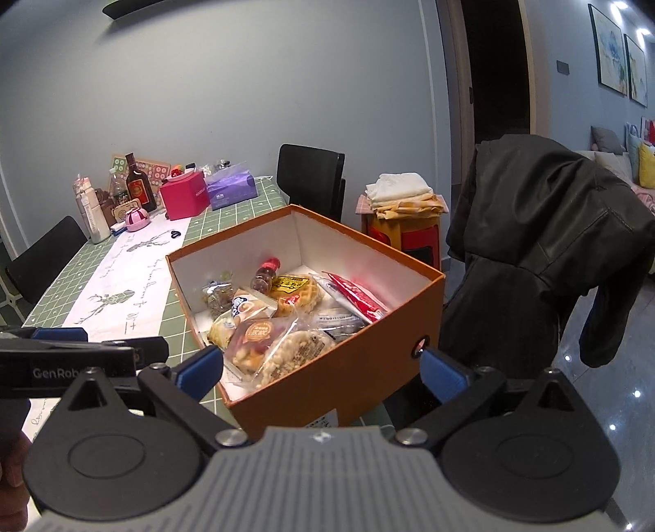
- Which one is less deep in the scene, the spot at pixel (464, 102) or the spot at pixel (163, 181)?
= spot at pixel (163, 181)
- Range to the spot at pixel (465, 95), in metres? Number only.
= 2.193
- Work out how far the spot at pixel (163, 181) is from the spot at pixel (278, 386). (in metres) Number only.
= 0.907
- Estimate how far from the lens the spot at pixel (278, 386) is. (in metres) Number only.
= 0.198
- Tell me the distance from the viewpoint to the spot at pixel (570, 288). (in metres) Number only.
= 0.406
